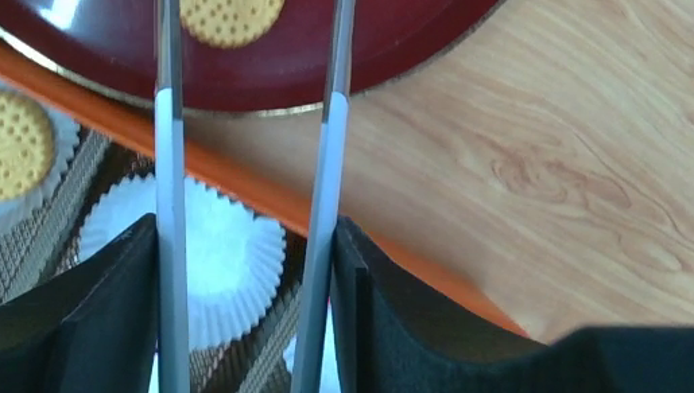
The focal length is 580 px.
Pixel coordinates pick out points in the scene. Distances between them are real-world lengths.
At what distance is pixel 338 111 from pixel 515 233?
7.99 inches

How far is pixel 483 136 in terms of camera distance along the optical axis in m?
0.296

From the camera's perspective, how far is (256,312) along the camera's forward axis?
26.2 centimetres

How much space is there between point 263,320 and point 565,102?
18.3cm

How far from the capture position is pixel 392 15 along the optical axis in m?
0.265

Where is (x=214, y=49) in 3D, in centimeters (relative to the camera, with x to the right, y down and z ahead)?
(-5.8, -6.5, 24.7)

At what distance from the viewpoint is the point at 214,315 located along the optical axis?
0.871 feet

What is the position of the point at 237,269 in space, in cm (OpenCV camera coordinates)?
(-5.0, 3.3, 26.1)

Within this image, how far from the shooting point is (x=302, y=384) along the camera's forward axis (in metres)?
0.130

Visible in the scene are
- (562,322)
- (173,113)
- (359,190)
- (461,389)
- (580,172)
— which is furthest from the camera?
(562,322)

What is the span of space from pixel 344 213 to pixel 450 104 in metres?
0.074

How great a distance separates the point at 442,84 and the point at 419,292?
20.1cm

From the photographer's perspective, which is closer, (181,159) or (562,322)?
(181,159)

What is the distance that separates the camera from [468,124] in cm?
29.2

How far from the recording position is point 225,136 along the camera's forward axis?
0.869 feet

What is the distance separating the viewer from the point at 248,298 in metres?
0.263

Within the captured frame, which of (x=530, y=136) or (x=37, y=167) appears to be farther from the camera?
(x=530, y=136)

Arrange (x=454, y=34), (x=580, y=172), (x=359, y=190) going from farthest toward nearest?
(x=580, y=172) → (x=359, y=190) → (x=454, y=34)

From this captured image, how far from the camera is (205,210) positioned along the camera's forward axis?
0.829ft

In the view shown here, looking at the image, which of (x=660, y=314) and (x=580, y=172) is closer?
(x=580, y=172)

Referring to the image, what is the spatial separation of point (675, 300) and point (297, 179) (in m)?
0.226

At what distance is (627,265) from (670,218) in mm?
34

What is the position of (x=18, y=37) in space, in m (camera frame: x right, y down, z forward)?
(-0.128, -0.062, 0.208)
